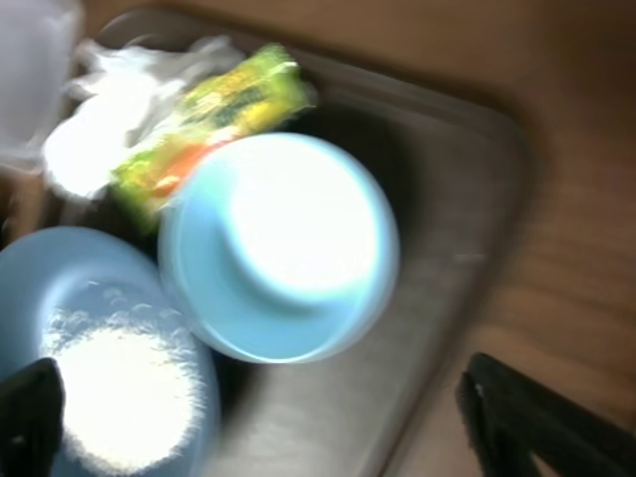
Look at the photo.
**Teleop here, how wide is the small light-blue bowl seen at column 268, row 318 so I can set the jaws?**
around 14.0 centimeters

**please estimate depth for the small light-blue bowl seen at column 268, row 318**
around 26.4 centimeters

